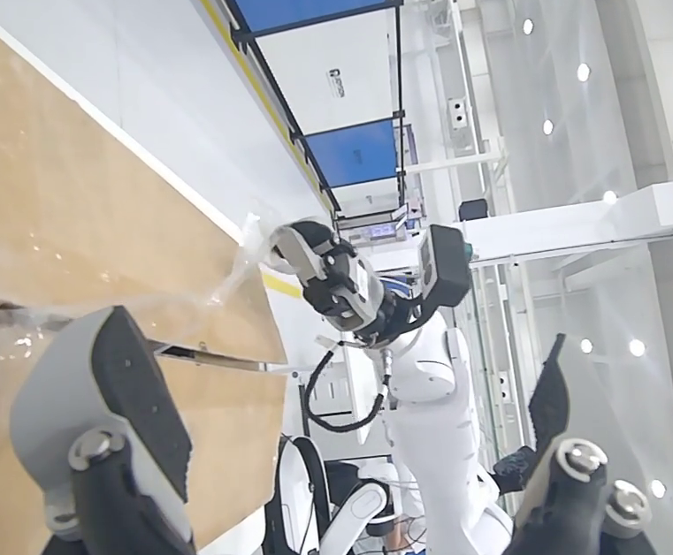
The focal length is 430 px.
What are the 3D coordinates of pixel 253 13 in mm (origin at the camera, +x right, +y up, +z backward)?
(-548, 1729, -2899)

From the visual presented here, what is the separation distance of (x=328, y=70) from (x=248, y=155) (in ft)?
3.578

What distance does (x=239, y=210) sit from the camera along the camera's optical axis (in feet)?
8.993

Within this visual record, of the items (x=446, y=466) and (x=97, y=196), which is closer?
(x=97, y=196)

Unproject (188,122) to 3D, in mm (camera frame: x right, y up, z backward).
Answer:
(-737, 772, -2183)

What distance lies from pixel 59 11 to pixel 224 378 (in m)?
1.586

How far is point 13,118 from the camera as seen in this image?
0.557 ft

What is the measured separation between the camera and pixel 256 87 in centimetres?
344.0

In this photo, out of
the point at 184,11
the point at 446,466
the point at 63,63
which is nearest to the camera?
the point at 446,466

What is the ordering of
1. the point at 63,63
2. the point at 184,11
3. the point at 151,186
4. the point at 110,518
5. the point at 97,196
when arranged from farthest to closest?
the point at 184,11
the point at 63,63
the point at 151,186
the point at 97,196
the point at 110,518

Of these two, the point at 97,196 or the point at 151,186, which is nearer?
the point at 97,196

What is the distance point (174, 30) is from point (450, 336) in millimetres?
2288

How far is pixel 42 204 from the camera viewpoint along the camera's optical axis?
172 mm

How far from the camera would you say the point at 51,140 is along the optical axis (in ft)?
0.622

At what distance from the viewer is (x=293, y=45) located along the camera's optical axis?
320.8cm

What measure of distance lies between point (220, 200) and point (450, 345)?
217.9 cm

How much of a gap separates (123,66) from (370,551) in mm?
2766

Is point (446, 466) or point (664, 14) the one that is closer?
point (446, 466)

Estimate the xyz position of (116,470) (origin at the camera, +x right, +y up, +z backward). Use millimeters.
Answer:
(-39, -34, -70)

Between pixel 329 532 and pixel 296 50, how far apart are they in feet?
10.536

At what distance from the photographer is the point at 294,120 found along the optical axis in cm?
416.0

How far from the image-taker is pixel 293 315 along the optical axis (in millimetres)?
3521

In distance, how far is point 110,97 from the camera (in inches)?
61.53
